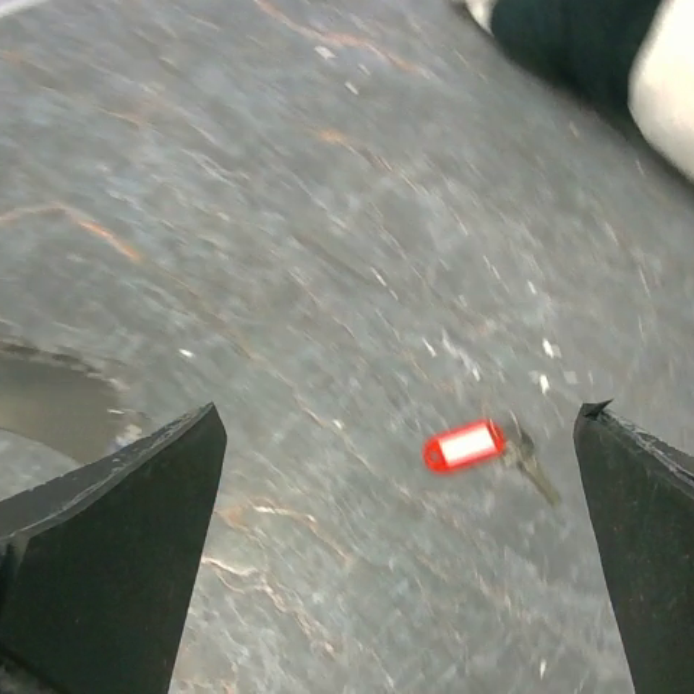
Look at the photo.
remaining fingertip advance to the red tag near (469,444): 0.104 m.
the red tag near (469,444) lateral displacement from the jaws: Right by 0.039 m.
